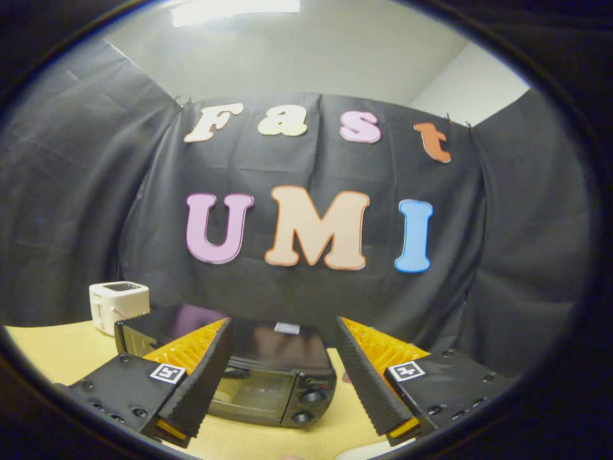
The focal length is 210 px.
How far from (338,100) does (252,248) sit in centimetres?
98.2

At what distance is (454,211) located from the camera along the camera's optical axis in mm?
743

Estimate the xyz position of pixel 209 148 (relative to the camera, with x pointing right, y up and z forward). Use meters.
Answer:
(-0.438, 0.441, 0.827)

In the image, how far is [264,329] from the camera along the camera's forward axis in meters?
0.348

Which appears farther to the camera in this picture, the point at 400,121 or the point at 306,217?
the point at 400,121

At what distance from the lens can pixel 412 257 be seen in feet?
2.361

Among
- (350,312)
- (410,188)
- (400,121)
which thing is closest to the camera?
(350,312)

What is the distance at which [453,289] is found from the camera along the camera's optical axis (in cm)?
71.9

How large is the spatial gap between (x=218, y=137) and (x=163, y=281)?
792 mm

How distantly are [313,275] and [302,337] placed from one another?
0.368 m

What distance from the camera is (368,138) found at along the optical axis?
2.750 feet

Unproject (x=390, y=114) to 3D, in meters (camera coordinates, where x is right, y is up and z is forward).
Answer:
(0.459, 0.703, 0.883)

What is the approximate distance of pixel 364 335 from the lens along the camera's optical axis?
11.1 cm

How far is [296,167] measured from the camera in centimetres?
78.3

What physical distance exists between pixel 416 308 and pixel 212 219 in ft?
2.928

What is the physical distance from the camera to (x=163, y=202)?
2.472 feet

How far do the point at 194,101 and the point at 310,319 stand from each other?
5.134 feet

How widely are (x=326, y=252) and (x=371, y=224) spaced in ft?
0.661

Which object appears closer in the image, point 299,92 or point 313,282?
point 313,282

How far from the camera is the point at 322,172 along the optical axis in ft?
2.567

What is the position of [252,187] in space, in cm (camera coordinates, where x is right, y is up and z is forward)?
(-20.2, 18.7, 76.1)

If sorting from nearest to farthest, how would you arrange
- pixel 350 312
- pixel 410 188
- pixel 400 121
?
pixel 350 312 < pixel 410 188 < pixel 400 121

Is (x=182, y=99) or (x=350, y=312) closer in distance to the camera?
(x=350, y=312)
